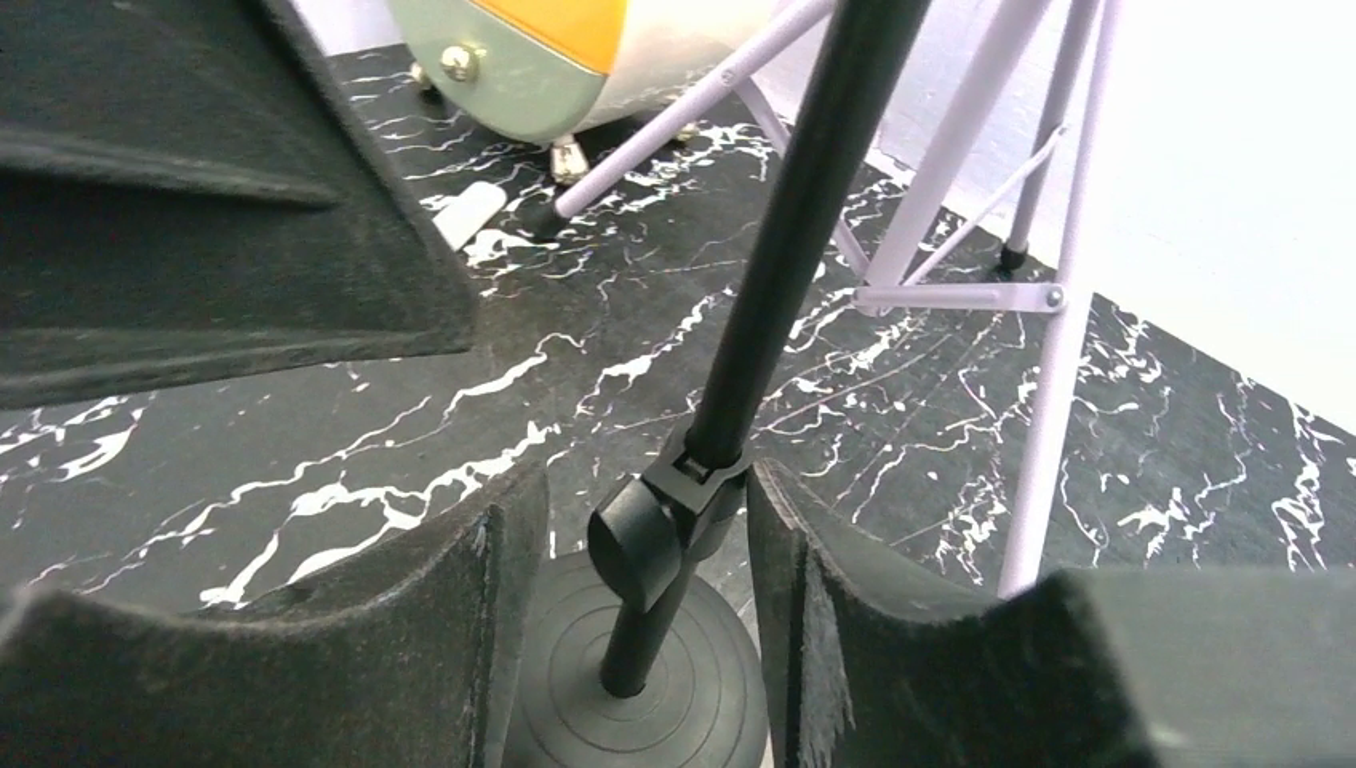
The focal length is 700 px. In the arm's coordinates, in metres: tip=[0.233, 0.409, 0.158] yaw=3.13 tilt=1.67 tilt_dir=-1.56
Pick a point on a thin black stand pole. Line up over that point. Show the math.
Thin black stand pole: pixel (864, 64)
Going straight down, the gripper lands at: (642, 473)
Offset right in the picture ≈ 0.016 m
Offset up in the picture ≈ 0.000 m
Picture right, in the arm's axes = (cos(yaw), sin(yaw)) = (cos(3.13), sin(3.13)) = (-1.000, 0.012)
Picture up, in the arm's axes = (-sin(yaw), cos(yaw)) = (-0.012, -1.000)
Move = offset right × picture right + offset up × picture up = 0.016 × (-1.000, 0.012) + 0.000 × (-0.012, -1.000) = (-0.016, 0.000) m
Goal = tip + move = (0.233, 0.409) + (-0.016, 0.000) = (0.217, 0.409) m
Length of the move = √((-0.016)² + 0.000²) = 0.016 m
Lined up before the move (within 0.02 m)? 0.016 < 0.02, so yes
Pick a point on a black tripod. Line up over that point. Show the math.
Black tripod: pixel (634, 700)
Going straight down, the gripper lands at: (642, 473)
Offset right in the picture ≈ 0.016 m
Offset up in the picture ≈ 0.004 m
Picture right, in the arm's axes = (cos(yaw), sin(yaw)) = (cos(3.13), sin(3.13)) = (-1.000, 0.012)
Picture up, in the arm's axes = (-sin(yaw), cos(yaw)) = (-0.012, -1.000)
Move = offset right × picture right + offset up × picture up = 0.016 × (-1.000, 0.012) + 0.004 × (-0.012, -1.000) = (-0.016, -0.004) m
Goal = tip + move = (0.233, 0.409) + (-0.016, -0.004) = (0.217, 0.405) m
Length of the move = √((-0.016)² + (-0.004)²) = 0.016 m
Lined up before the move (within 0.02 m)? 0.016 < 0.02, so yes
